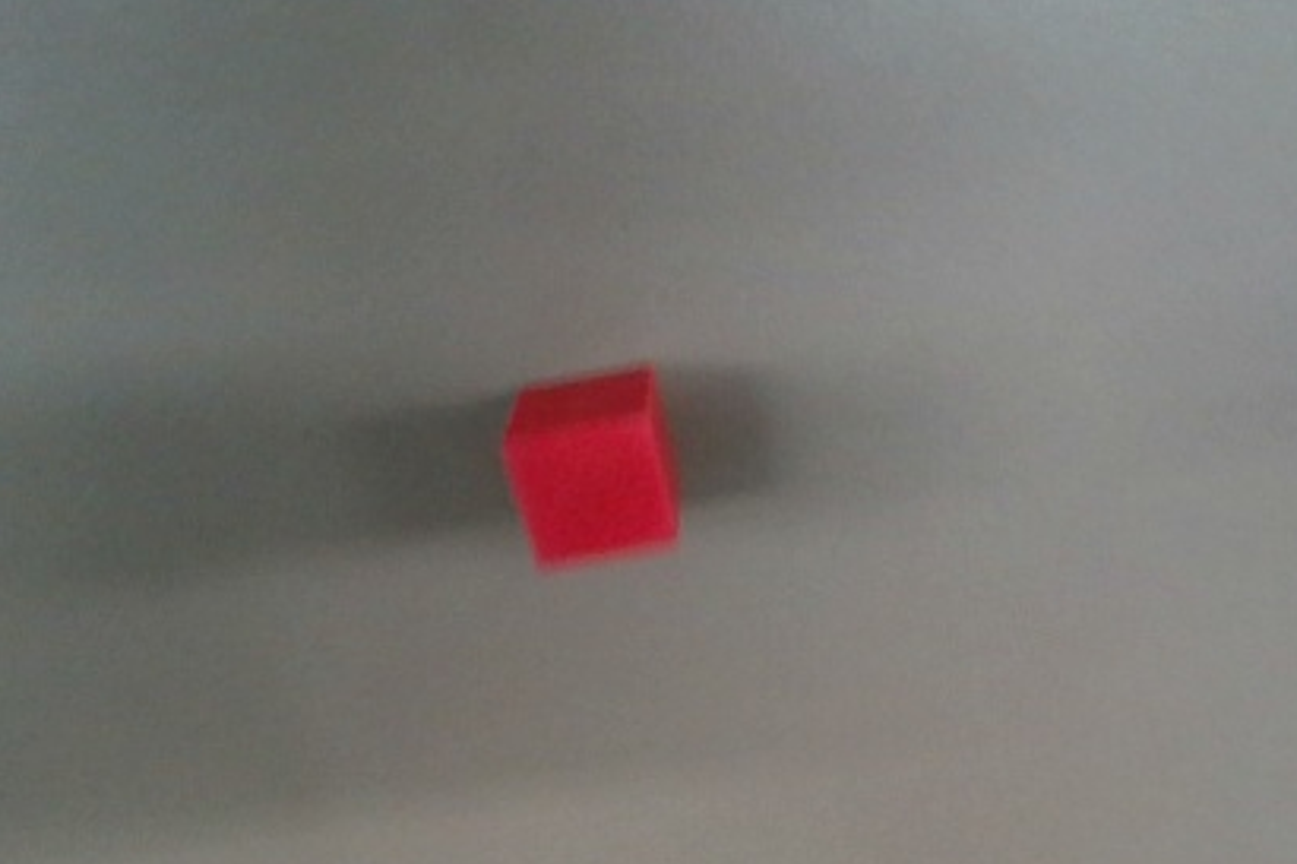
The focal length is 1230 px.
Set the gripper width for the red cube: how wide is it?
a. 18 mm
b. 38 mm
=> b
